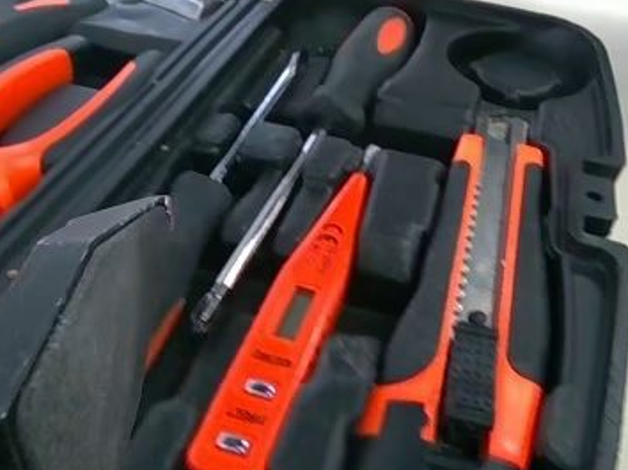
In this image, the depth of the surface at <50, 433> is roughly 66 mm.
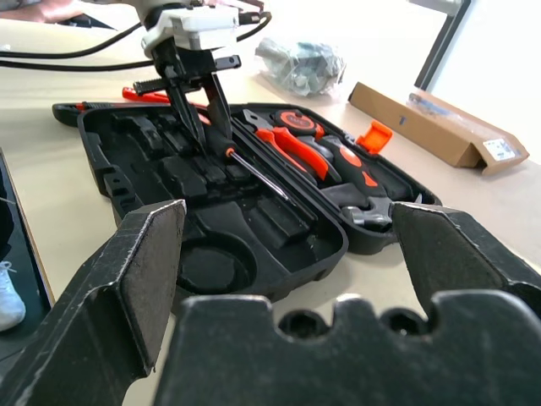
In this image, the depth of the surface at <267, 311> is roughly 52 mm.
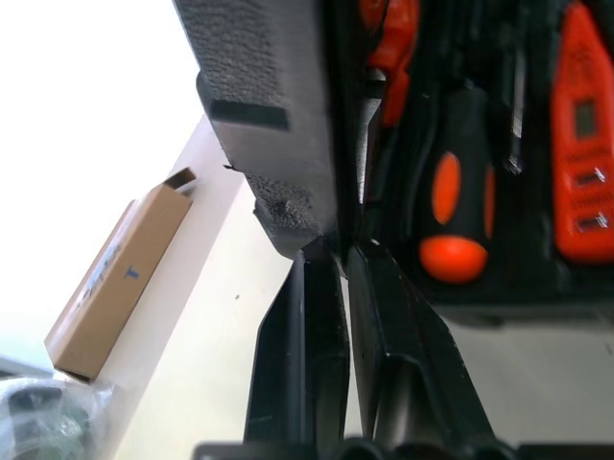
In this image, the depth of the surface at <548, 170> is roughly 108 mm.
